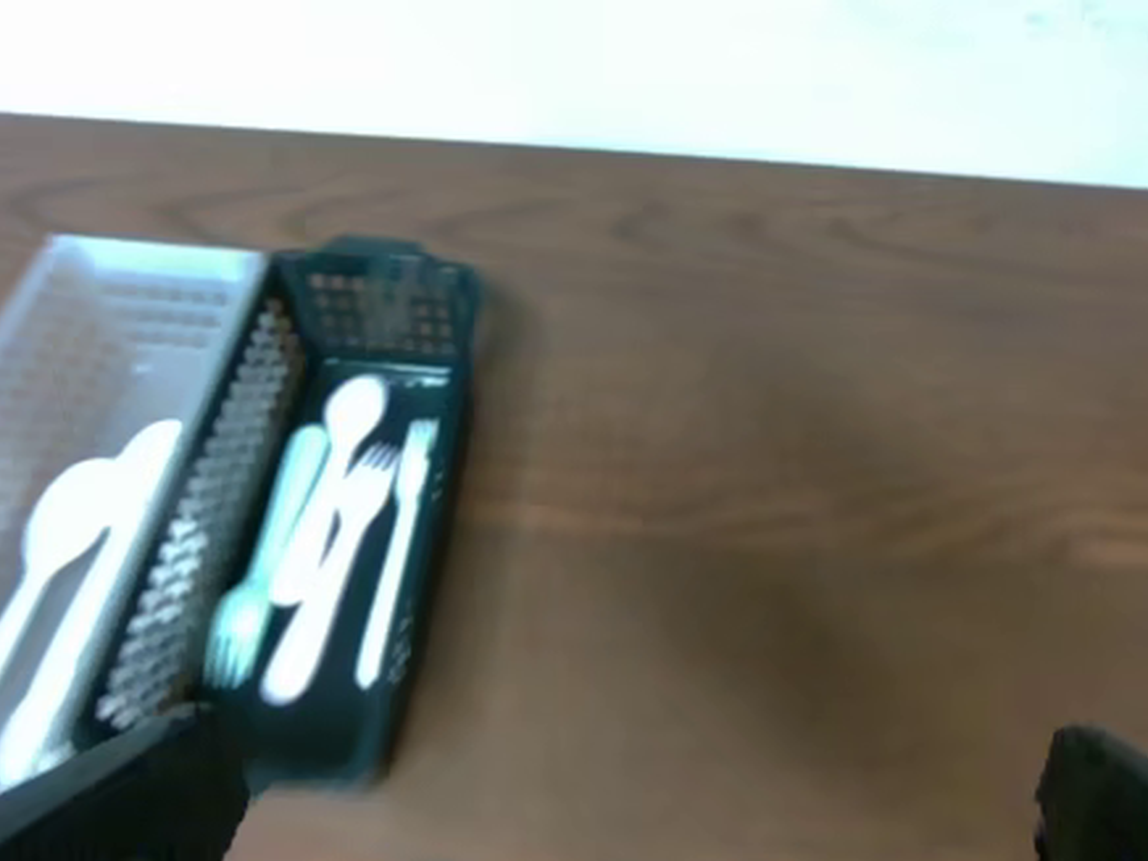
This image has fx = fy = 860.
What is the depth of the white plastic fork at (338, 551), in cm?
48.2
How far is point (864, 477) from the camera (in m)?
0.53
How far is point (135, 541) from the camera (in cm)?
38.3
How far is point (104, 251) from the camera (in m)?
0.48
